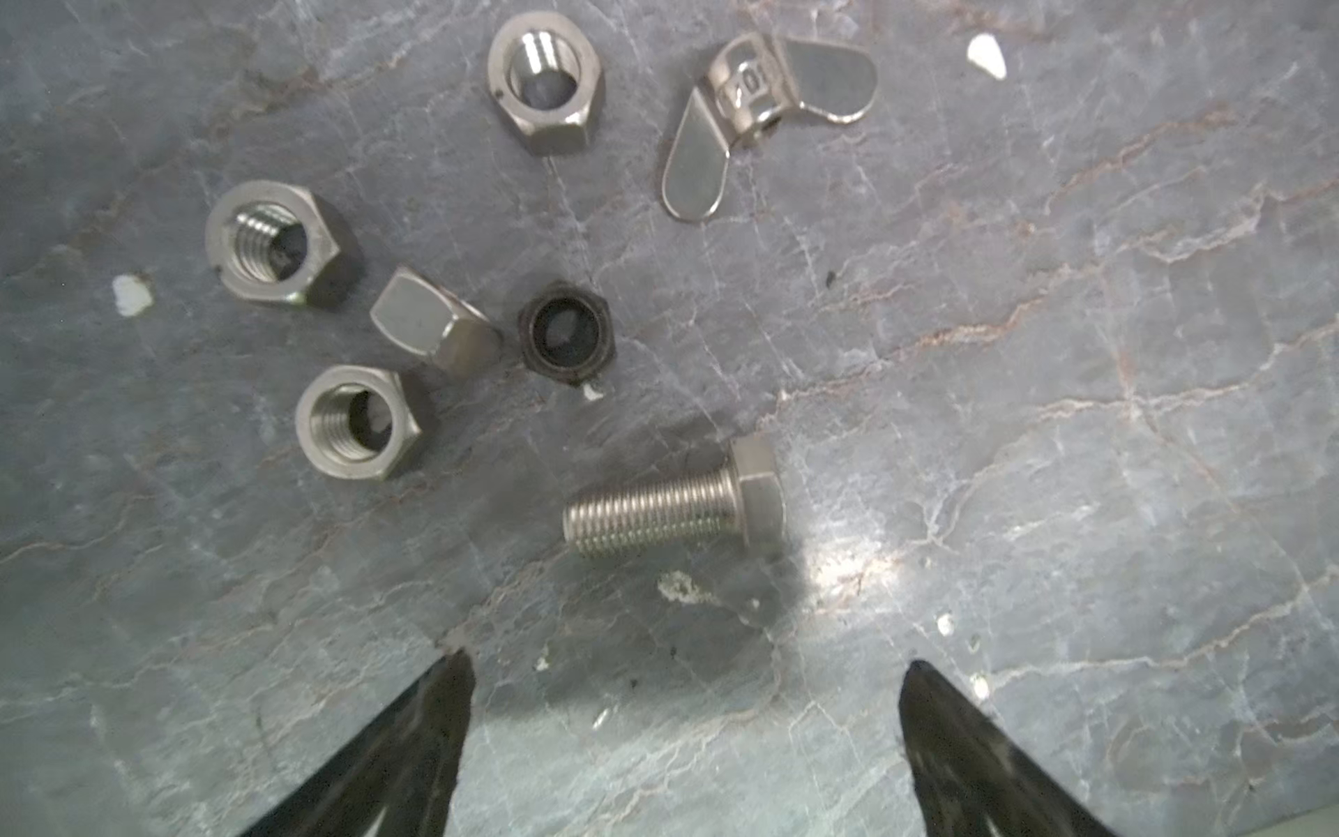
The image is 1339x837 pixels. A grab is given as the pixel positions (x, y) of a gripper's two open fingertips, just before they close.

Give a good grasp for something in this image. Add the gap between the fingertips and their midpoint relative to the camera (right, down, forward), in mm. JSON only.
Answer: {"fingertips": [[702, 33], [787, 195]], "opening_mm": 42, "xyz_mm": [15, -69, 116]}

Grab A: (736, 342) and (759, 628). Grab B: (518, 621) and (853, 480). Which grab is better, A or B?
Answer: A

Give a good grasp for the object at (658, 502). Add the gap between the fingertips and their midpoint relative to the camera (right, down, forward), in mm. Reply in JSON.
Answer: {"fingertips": [[662, 579], [670, 426]], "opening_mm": 36, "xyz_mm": [-5, 21, 116]}

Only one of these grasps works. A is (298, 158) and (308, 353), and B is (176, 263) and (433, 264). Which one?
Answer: A

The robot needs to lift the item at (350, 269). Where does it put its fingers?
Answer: [[266, 357], [340, 153]]

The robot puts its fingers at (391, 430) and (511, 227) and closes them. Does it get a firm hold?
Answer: Yes

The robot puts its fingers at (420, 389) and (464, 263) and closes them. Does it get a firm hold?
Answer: Yes

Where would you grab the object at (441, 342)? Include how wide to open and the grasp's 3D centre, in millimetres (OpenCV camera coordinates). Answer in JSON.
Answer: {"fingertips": [[425, 407], [501, 264]], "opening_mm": 36, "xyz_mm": [-52, -17, 109]}

